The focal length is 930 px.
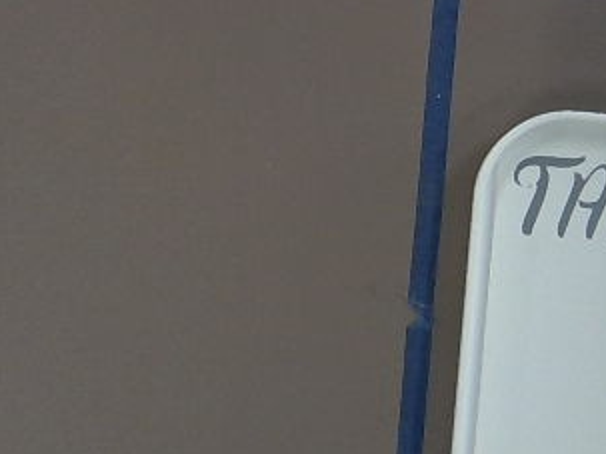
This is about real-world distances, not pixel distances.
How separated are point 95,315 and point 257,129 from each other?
93 millimetres

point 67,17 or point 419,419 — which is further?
point 419,419

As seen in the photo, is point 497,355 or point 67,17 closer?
point 67,17

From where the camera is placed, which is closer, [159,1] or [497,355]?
[159,1]

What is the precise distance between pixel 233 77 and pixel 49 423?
0.149 m

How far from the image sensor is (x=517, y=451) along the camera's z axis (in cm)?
36.9

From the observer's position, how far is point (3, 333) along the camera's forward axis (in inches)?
13.91

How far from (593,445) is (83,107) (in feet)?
0.770

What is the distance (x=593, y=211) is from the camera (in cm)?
36.1

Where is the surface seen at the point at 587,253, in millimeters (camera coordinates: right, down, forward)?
(109, 10, 363)

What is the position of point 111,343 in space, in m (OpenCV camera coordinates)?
(-0.073, 0.044, 0.357)

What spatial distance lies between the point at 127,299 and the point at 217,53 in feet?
0.326

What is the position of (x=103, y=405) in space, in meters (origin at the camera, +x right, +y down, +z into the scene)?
(-0.076, 0.067, 0.359)

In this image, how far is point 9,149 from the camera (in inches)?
13.59

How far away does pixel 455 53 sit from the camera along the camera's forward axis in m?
0.353

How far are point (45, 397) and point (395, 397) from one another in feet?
0.438

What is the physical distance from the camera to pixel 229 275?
35.7 centimetres

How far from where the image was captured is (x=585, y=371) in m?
0.368

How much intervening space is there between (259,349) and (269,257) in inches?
1.40

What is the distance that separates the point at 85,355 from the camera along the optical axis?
35.7 centimetres

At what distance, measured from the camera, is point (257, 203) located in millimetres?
354
